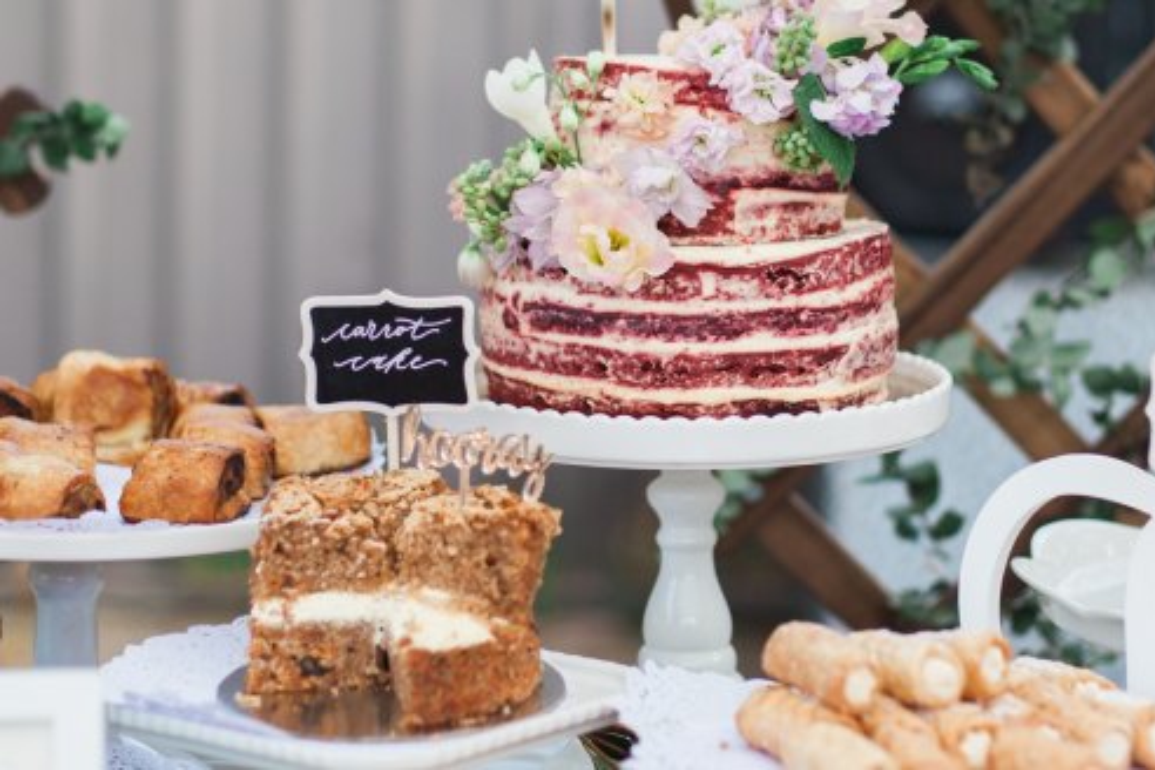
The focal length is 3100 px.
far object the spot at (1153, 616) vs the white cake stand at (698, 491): the white cake stand at (698, 491)
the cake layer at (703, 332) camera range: 1.8 m
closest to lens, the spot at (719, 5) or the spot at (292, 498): the spot at (292, 498)
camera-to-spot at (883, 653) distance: 1.4 m
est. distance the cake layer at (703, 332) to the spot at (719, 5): 0.2 m
